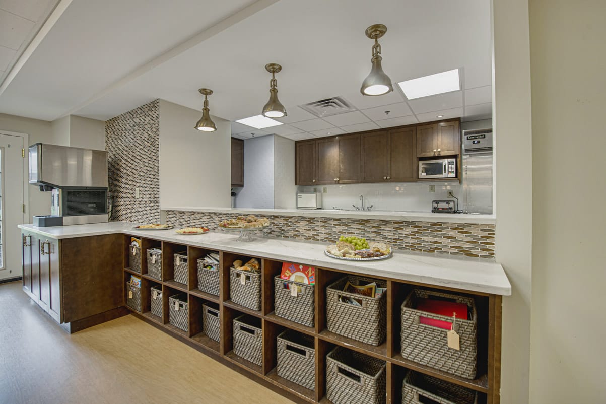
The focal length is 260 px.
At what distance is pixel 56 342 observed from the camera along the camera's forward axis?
2.24m

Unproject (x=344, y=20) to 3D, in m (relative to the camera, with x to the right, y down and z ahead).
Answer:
(0.27, -1.17, 1.69)

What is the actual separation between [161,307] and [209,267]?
30.4 inches

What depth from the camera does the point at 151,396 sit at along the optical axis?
5.36 ft

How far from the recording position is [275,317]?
166 cm

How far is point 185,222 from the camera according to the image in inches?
119

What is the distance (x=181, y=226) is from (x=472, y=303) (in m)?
2.85

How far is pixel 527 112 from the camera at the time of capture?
122 centimetres

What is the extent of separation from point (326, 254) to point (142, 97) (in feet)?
9.50

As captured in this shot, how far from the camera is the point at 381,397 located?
133cm

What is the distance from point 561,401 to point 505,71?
62.2 inches

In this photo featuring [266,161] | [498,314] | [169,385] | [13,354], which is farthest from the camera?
[266,161]

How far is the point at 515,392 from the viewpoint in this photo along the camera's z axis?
3.59ft

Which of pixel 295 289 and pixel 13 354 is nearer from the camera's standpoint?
pixel 295 289

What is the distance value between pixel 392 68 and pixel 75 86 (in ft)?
10.8

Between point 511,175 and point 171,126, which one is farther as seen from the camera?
point 171,126

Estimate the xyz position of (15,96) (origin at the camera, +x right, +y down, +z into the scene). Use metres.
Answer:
(-3.37, -1.24, 3.09)

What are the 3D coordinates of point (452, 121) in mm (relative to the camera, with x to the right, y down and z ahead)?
(2205, -1196, 3891)

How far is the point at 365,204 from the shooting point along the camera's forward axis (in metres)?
4.97

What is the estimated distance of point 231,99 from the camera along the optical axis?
10.0 ft

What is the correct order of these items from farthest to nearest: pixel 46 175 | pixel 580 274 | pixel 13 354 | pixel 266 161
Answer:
1. pixel 266 161
2. pixel 46 175
3. pixel 13 354
4. pixel 580 274

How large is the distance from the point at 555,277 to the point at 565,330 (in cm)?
24

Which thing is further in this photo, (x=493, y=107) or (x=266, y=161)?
(x=266, y=161)
